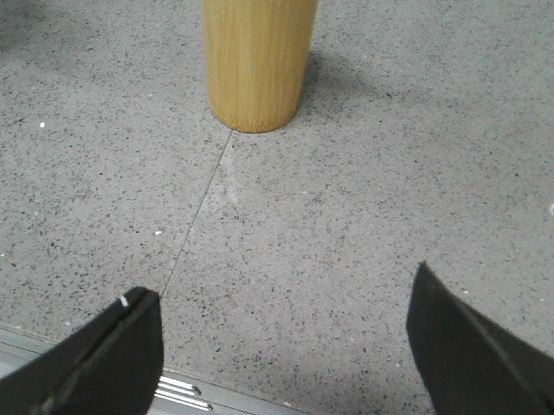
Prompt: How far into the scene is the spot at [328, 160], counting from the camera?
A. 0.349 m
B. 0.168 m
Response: A.

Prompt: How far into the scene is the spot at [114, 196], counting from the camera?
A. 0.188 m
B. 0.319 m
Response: B.

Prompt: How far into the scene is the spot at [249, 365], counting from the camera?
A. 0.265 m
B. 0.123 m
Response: A.

